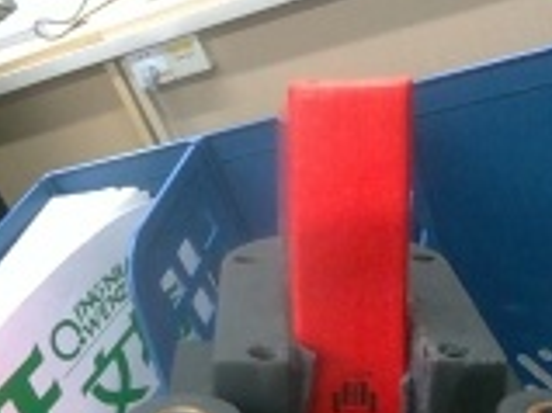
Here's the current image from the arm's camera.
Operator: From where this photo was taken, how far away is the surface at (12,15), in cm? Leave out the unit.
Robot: 192
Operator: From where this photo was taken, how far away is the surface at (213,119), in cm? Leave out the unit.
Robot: 167
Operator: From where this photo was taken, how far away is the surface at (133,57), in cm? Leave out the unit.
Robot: 160
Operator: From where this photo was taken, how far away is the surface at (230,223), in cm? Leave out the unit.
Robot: 32
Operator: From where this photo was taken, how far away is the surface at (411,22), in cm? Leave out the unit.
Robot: 145
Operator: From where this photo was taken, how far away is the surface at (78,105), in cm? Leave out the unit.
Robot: 171
